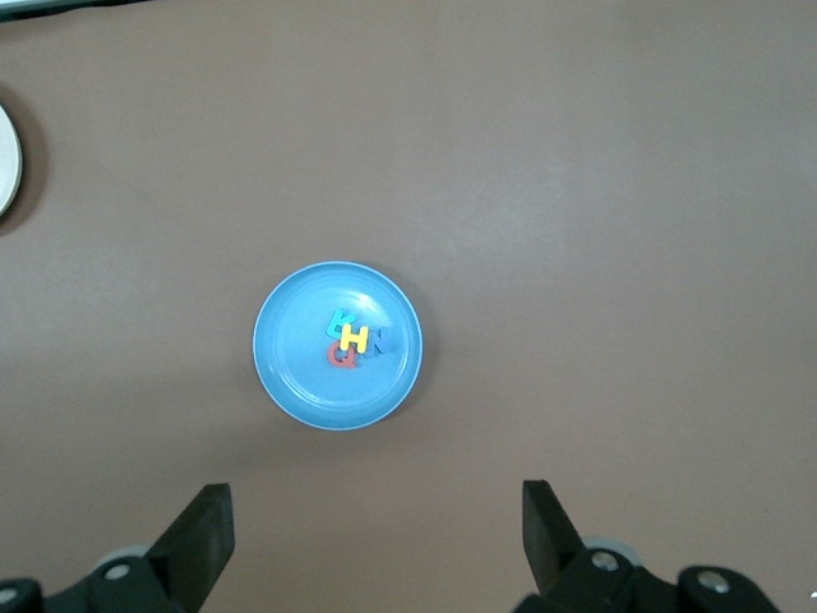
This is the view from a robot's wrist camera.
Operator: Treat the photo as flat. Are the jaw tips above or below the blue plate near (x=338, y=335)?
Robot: Below
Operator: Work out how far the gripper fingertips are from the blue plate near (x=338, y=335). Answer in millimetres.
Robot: Approx. 434 mm
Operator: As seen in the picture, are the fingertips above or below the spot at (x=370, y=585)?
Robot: Above
